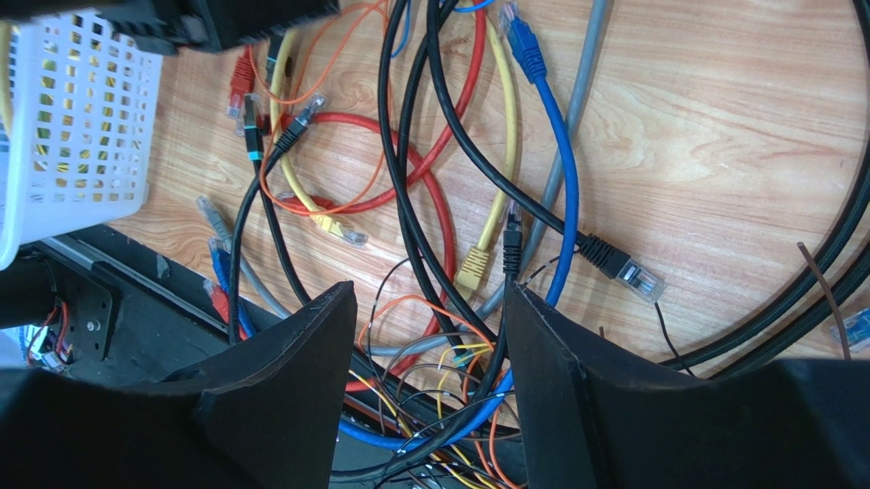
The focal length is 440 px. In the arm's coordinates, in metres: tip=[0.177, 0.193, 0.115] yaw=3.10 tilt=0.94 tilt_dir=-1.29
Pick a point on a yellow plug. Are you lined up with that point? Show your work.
Yellow plug: at (470, 276)
Where the gripper would land if lowered straight down: (505, 271)
Gap right in the image ≈ -0.017 m
Gap up in the image ≈ -0.003 m
Image right, in the arm's axes = (cos(yaw), sin(yaw)) = (cos(3.10), sin(3.10)) = (-0.999, 0.042)
Image up, in the arm's axes = (-sin(yaw), cos(yaw)) = (-0.042, -0.999)
Move = gap right × image right + gap up × image up = -0.017 × (-0.999, 0.042) + (-0.003) × (-0.042, -0.999) = (0.017, 0.002) m
Goal = tip + move = (0.177, 0.193) + (0.017, 0.002) = (0.194, 0.195) m
Distance to move = √(0.017² + 0.002²) = 0.017 m
Lined up (within 0.02 m)? 0.017 < 0.02, so yes
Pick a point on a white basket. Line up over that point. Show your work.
White basket: at (85, 79)
Where the gripper would land if lowered straight down: (505, 271)
Gap right in the image ≈ -0.262 m
Gap up in the image ≈ 0.126 m
Image right, in the arm's axes = (cos(yaw), sin(yaw)) = (cos(3.10), sin(3.10)) = (-0.999, 0.042)
Image up, in the arm's axes = (-sin(yaw), cos(yaw)) = (-0.042, -0.999)
Move = gap right × image right + gap up × image up = -0.262 × (-0.999, 0.042) + 0.126 × (-0.042, -0.999) = (0.256, -0.137) m
Goal = tip + move = (0.177, 0.193) + (0.256, -0.137) = (0.433, 0.056) m
Distance to move = √(0.256² + (-0.137)²) = 0.290 m
Lined up before the move (within 0.02 m)? 0.290 ≥ 0.02, so no
